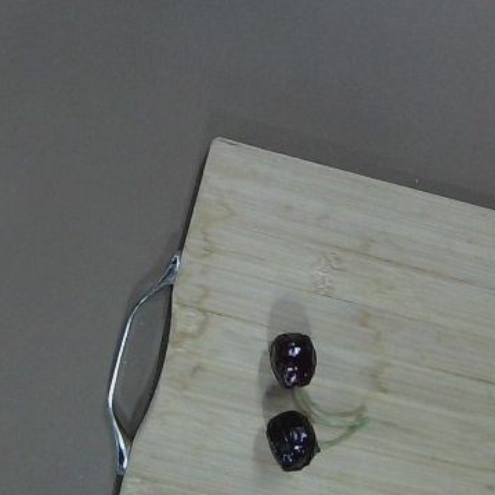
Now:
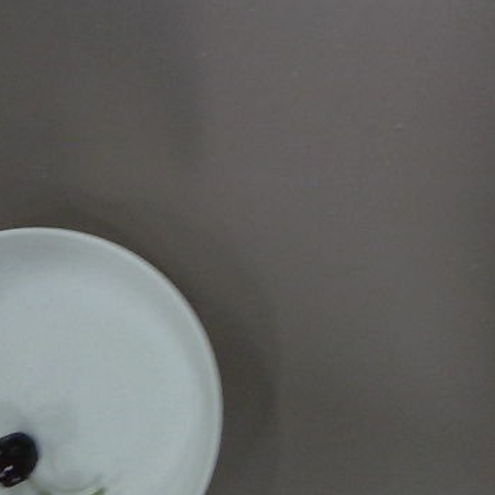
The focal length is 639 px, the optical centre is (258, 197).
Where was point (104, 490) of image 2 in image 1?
out of view
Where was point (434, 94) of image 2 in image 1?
out of view
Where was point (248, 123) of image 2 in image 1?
out of view
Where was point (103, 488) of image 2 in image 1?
out of view
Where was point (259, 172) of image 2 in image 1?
out of view
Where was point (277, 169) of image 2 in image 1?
out of view
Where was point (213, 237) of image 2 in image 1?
out of view
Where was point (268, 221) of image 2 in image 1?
out of view
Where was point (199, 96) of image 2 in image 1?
out of view
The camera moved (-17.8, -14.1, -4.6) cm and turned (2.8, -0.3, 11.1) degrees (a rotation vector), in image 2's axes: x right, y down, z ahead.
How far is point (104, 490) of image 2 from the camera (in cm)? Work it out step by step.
Same point in image 1: out of view, so can't triangulate
Estimated depth ≈ 35.5 cm
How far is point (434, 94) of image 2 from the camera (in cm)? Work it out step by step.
Same point in image 1: out of view, so can't triangulate
Estimated depth ≈ 37.4 cm
